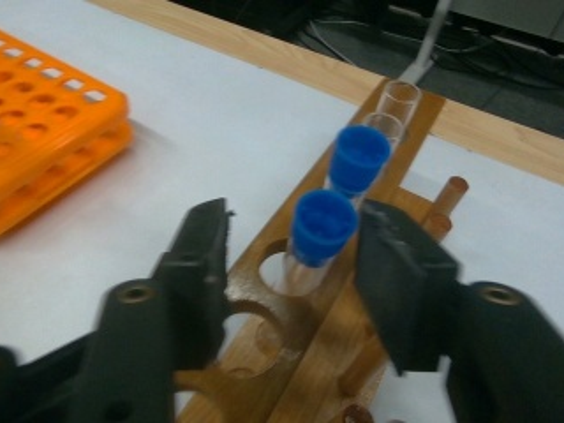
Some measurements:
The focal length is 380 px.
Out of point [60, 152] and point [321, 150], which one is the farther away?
point [321, 150]
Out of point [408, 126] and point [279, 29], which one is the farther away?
point [279, 29]
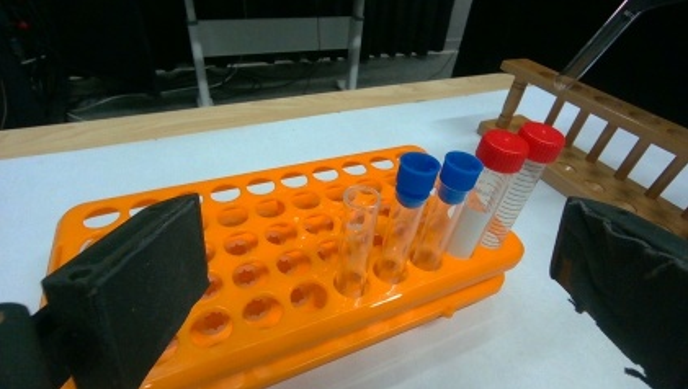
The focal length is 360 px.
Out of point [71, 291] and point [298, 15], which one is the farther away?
point [298, 15]
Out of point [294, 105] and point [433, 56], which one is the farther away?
point [433, 56]
